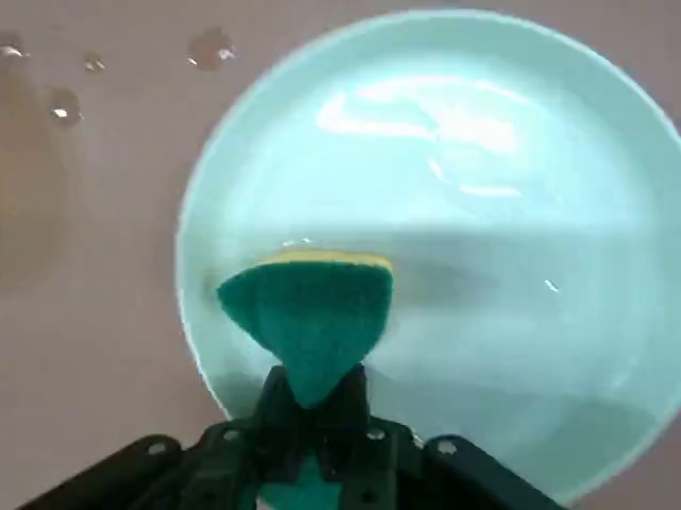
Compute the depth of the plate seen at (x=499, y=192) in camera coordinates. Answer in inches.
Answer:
about 5.8 inches
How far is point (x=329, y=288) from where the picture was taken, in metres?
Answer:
about 0.133 metres
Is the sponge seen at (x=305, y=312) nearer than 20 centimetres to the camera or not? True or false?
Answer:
true
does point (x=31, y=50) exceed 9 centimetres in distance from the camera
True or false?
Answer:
true
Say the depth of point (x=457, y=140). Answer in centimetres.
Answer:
about 14.7 centimetres
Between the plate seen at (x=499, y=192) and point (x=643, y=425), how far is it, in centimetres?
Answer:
about 9.2 centimetres
